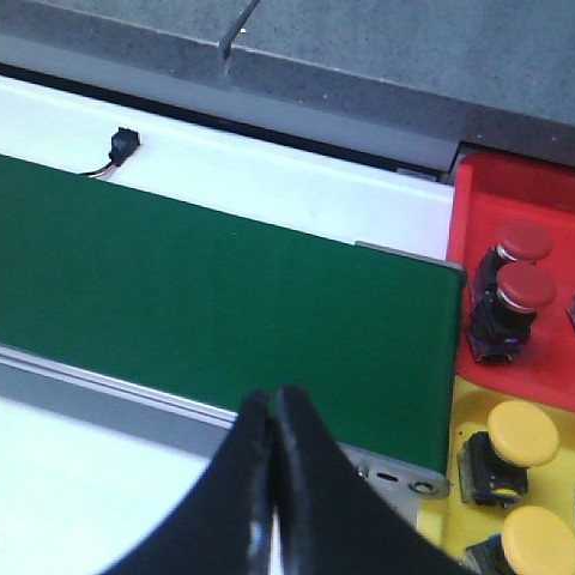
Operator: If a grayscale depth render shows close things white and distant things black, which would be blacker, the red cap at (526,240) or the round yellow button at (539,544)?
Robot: the red cap
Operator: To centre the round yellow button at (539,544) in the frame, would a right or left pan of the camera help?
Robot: right
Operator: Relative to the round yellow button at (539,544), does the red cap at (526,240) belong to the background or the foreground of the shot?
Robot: the background
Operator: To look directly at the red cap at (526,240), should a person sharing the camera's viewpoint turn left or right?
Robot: right
